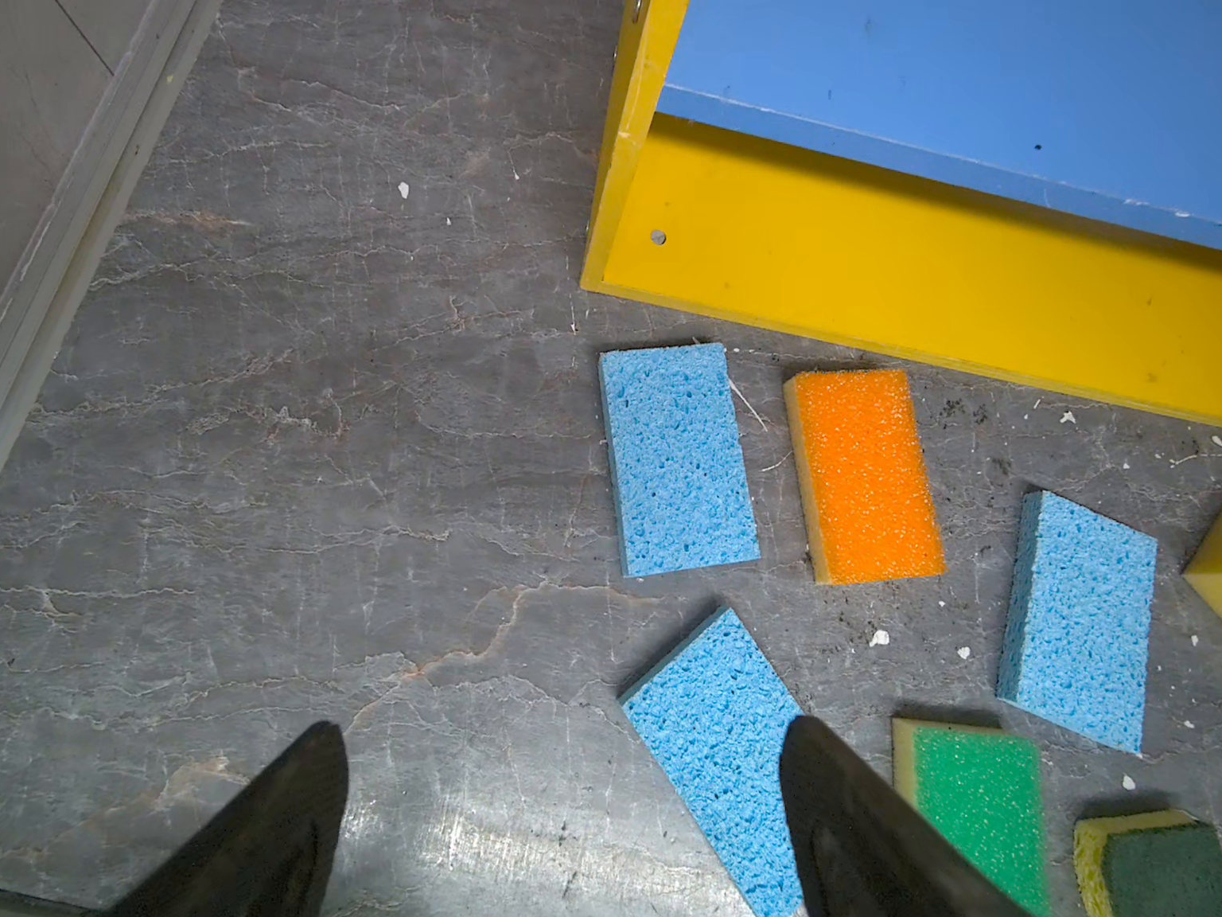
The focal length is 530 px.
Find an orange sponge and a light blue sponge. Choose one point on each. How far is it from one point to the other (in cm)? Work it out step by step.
Orange sponge: pixel (872, 525), depth ≈ 29.8 cm
Light blue sponge: pixel (1084, 568), depth ≈ 31.4 cm
Offset across the image ≈ 13.7 cm
Depth offset = 31.4 - 29.8 = 1.6 cm
Straight-line distance = √(offset across the image² + depth offset²) = √(13.7² + 1.6²) = 13.8 cm
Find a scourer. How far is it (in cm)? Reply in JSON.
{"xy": [967, 770], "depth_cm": 27.5}
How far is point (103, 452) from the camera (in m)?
0.28
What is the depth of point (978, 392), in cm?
34.7
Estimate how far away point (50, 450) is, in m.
0.28
